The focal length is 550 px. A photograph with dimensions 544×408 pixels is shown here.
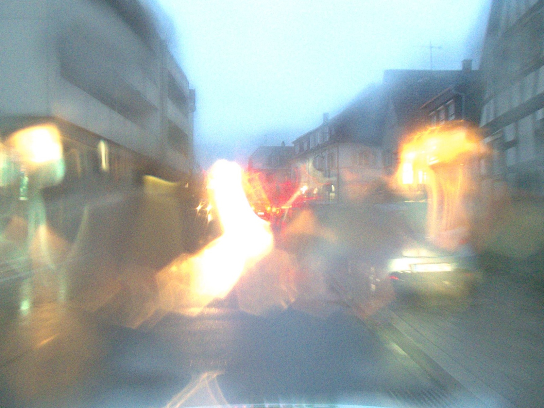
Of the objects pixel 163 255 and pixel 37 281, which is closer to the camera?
pixel 37 281

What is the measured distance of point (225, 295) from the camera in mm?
9200

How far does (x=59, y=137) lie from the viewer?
59.8ft

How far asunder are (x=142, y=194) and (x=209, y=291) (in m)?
27.7

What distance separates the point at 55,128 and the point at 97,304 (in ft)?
36.2

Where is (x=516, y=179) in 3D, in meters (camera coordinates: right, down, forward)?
(6.83, -0.64, 15.40)

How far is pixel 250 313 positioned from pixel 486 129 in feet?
43.2

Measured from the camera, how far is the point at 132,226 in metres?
26.9

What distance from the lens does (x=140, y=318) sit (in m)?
7.15

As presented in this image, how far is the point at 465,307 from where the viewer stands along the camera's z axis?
830 centimetres

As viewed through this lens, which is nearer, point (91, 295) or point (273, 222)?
point (91, 295)

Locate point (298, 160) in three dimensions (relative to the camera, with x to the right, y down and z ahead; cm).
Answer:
(356, -561, 7489)

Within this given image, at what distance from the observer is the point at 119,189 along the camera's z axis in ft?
98.4

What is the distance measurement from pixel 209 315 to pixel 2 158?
13633 millimetres

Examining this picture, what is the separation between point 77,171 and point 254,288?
15989 millimetres

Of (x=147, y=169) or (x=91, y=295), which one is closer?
(x=91, y=295)

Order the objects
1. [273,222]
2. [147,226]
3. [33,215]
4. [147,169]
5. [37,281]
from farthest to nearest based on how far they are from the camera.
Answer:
1. [273,222]
2. [147,169]
3. [147,226]
4. [33,215]
5. [37,281]

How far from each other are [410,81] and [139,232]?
2191 centimetres

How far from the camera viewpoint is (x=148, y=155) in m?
30.3

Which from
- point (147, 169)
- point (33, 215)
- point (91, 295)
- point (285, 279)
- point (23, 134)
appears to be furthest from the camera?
point (147, 169)

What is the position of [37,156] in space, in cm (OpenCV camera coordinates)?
(-767, -147, 1790)

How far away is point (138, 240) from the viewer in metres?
22.3

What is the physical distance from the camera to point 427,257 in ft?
27.6
